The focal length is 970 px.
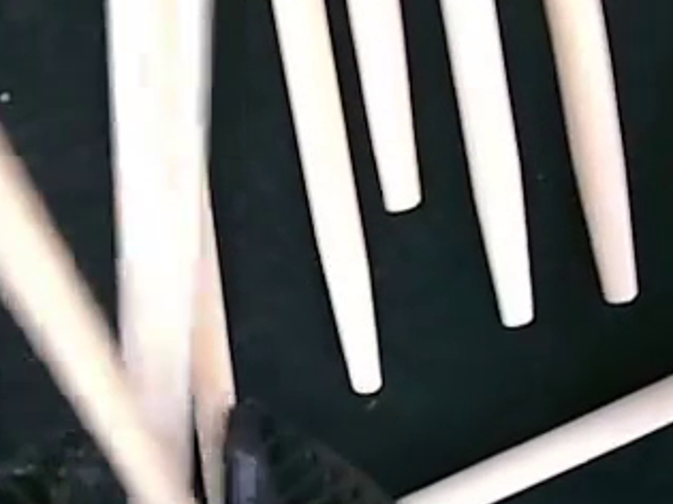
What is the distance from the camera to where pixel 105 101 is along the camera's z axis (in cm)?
12.0

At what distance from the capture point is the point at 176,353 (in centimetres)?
12.4

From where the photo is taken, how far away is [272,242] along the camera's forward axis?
0.13 meters

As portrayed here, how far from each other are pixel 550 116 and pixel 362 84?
25 millimetres

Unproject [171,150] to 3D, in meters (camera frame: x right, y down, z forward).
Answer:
(-0.020, -0.013, 0.121)

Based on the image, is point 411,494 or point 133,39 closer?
point 133,39

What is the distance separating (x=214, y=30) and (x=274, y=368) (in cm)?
4.7

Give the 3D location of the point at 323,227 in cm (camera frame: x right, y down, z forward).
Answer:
(-0.2, -0.3, 12.9)

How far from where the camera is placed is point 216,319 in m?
0.13

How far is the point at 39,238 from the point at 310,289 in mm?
37

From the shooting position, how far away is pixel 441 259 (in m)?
0.14

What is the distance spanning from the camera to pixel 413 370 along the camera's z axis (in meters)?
0.14

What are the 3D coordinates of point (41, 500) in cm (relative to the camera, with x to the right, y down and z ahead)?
(-3.4, 2.9, 10.9)

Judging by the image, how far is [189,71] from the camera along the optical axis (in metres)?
0.12

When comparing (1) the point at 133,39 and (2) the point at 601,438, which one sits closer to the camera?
(1) the point at 133,39

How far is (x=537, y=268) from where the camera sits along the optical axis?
0.14 meters

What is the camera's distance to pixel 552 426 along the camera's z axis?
146mm

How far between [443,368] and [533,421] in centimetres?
1.6

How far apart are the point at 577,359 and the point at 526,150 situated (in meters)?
0.03
